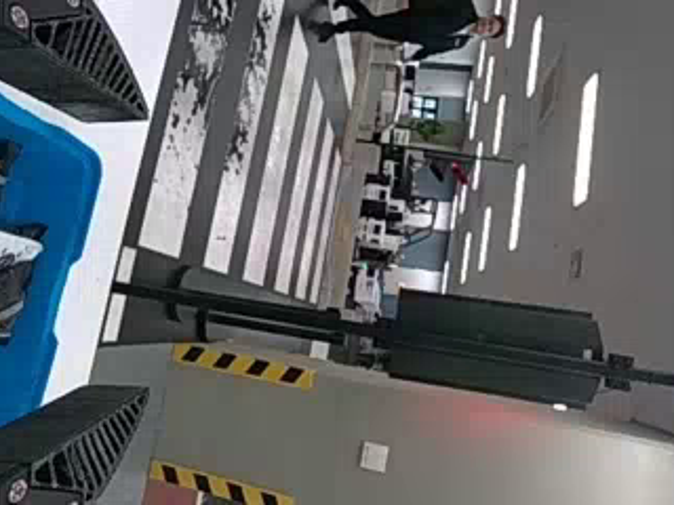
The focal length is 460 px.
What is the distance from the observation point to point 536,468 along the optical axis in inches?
86.11

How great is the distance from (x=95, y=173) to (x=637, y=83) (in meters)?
4.207

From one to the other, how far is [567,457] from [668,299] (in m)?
1.228

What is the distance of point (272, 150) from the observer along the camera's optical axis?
3663 millimetres

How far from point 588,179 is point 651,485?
113.20 inches

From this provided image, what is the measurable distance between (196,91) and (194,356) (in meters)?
1.410

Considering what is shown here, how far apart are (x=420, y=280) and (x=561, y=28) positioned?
17.710ft

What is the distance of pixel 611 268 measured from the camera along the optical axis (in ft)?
11.595

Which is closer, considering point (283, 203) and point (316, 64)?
point (283, 203)

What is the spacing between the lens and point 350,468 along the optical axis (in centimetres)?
227.3

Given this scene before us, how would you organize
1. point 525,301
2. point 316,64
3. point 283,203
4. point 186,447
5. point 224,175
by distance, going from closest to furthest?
point 186,447
point 224,175
point 283,203
point 316,64
point 525,301

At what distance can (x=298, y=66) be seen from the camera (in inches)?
157.85

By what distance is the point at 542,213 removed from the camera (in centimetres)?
551.8

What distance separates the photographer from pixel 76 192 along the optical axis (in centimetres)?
47.8

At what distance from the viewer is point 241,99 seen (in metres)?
2.903

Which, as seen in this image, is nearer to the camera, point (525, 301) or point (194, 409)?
point (194, 409)

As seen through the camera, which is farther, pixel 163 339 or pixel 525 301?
pixel 525 301

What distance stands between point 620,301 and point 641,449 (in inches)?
55.60

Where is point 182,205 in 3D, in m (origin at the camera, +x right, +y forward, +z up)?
(-0.814, 2.364, 0.249)

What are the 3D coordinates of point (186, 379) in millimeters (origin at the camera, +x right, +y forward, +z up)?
(-814, 2432, -688)

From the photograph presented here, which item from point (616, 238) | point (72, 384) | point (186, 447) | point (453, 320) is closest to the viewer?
point (72, 384)

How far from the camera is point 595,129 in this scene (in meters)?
4.304

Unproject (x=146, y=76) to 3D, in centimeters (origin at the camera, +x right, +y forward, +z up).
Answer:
(-28.9, 67.5, 26.7)
